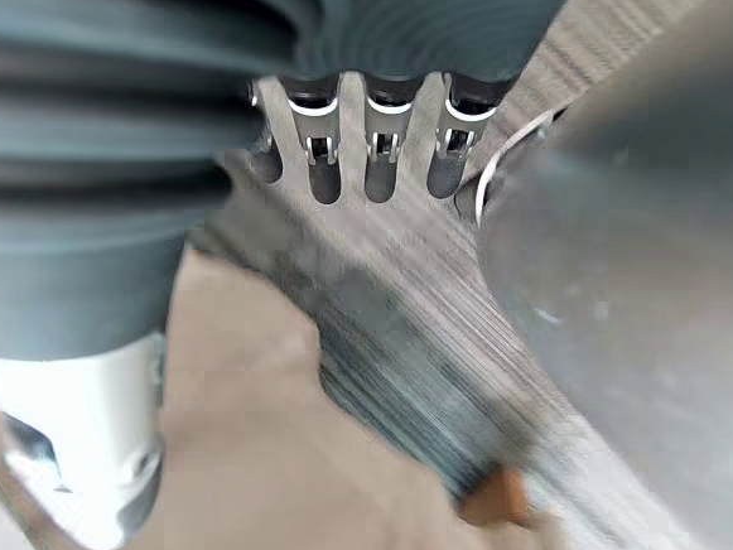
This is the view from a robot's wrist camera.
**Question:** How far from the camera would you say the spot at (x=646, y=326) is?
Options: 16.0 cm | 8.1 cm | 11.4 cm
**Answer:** 11.4 cm

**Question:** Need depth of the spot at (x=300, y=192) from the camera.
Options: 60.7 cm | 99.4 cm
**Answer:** 60.7 cm

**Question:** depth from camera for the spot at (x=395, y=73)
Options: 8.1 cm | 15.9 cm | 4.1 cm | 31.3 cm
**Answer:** 8.1 cm

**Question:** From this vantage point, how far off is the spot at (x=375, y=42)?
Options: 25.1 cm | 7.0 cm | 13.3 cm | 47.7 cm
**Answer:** 7.0 cm

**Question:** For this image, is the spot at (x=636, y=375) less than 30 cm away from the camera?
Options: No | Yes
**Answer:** Yes

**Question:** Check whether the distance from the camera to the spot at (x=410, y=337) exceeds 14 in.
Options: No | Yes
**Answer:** Yes

